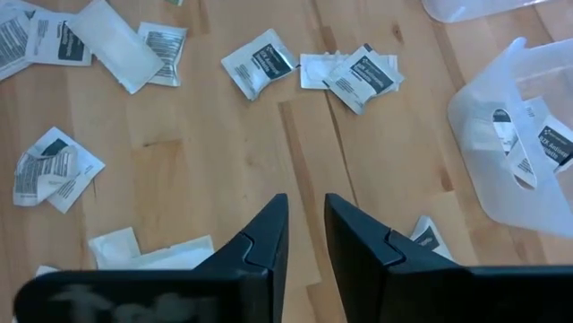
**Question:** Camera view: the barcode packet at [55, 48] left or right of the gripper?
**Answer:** Pretty sure it's left.

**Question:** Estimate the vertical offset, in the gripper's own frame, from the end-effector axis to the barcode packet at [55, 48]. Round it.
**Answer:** The gripper should go 0.06 m up.

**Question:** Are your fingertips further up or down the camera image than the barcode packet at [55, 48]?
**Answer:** In the camera image, the fingertips appear further down.

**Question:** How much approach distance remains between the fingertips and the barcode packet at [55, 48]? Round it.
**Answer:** Something like 0.18 m.

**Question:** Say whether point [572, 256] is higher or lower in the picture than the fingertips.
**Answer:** Point [572, 256] is lower in the picture.

